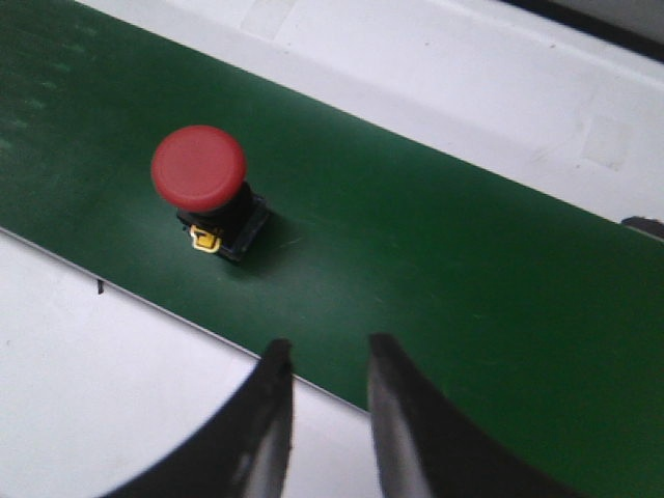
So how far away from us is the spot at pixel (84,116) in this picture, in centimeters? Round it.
30 centimeters or so.

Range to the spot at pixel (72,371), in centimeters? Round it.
32 centimeters or so.

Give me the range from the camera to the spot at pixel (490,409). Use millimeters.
About 247 millimeters.

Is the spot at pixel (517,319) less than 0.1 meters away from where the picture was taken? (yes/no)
no

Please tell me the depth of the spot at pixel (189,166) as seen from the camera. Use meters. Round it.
Estimated at 0.20 meters.

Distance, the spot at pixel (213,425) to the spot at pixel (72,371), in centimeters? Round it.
About 29 centimeters.

